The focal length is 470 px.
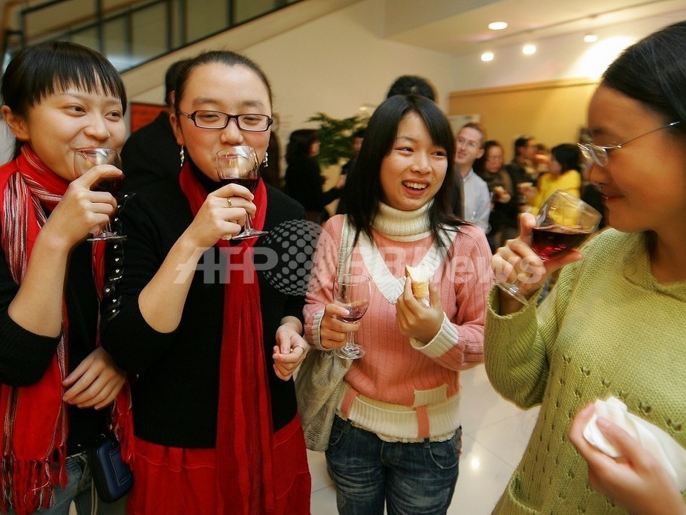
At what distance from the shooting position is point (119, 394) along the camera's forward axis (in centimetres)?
118

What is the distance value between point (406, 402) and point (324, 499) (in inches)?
55.8

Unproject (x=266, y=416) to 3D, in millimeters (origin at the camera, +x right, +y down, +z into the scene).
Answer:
(-195, 409, 1212)

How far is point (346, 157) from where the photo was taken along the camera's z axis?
19.5ft

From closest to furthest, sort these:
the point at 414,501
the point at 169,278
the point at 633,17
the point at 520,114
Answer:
the point at 169,278 → the point at 414,501 → the point at 633,17 → the point at 520,114

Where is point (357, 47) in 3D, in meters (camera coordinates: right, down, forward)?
(0.24, -3.37, 7.53)

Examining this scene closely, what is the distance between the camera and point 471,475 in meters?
2.62

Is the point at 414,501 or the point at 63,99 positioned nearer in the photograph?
the point at 63,99

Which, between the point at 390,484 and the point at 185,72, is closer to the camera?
the point at 185,72

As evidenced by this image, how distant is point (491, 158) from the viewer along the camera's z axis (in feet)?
15.1

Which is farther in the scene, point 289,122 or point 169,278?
point 289,122

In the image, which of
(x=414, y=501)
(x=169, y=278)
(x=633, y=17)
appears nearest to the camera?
(x=169, y=278)

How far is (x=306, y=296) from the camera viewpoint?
144cm

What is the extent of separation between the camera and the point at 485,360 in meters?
1.08

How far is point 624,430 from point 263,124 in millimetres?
993

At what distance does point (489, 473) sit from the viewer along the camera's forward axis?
104 inches

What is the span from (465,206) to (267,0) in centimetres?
516

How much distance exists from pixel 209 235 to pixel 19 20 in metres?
6.36

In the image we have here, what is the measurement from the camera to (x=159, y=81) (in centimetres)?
612

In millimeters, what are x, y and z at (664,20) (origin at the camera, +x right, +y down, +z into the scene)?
(4158, -3059, 5911)

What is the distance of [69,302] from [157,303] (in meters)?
0.28

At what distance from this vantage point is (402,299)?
1.18m

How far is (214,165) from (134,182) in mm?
1212
